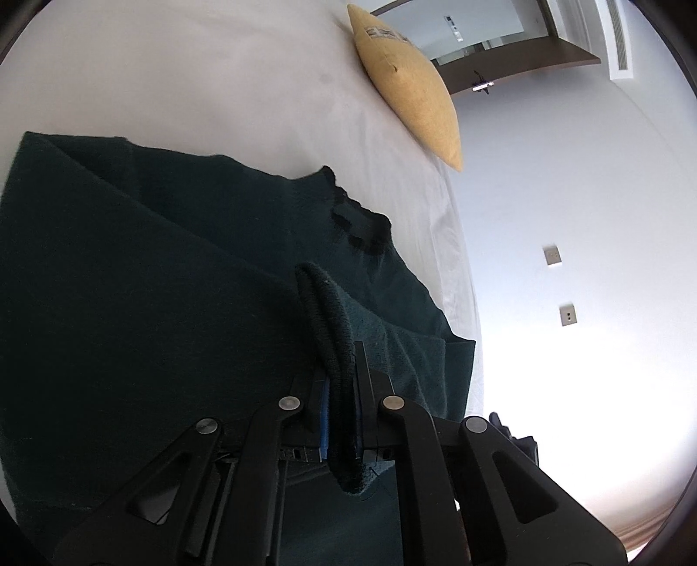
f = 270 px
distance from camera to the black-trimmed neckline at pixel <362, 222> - 11.0 inches
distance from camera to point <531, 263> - 53.3 inches
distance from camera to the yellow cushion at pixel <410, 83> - 18.0 inches
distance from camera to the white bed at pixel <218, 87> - 7.1 inches
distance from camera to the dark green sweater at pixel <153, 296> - 4.5 inches
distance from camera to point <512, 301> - 54.8 inches
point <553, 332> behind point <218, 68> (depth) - 40.1 inches
